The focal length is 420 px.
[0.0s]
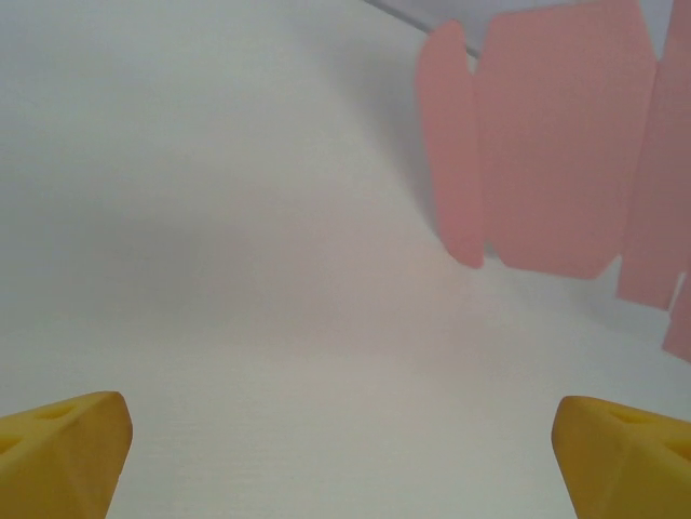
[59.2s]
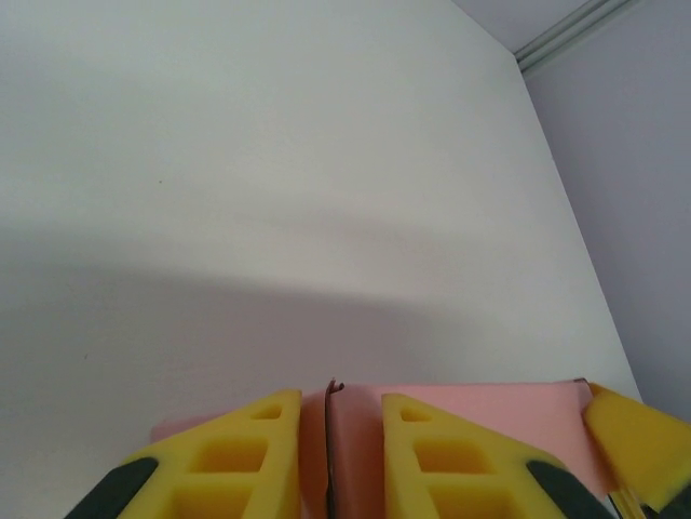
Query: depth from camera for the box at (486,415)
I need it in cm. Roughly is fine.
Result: 13 cm
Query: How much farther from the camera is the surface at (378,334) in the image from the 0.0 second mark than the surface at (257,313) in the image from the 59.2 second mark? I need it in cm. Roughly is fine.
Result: 13 cm
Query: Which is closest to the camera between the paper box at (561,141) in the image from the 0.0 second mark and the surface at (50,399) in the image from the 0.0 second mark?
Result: The surface at (50,399) in the image from the 0.0 second mark
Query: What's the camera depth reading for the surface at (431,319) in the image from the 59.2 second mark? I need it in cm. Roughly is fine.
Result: 28 cm
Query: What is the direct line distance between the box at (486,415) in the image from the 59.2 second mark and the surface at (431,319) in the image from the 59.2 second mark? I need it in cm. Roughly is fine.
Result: 15 cm
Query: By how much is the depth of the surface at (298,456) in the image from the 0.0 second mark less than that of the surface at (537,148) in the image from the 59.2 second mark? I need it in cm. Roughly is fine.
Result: 30 cm
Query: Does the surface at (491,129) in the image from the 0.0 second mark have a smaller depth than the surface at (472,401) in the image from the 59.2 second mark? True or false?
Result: False
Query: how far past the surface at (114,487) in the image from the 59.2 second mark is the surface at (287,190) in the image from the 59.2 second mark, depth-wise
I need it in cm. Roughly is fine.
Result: 17 cm
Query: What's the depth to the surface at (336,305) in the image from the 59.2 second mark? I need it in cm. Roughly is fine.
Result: 23 cm
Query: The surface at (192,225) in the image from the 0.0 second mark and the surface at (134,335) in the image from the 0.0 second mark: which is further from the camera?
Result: The surface at (192,225) in the image from the 0.0 second mark
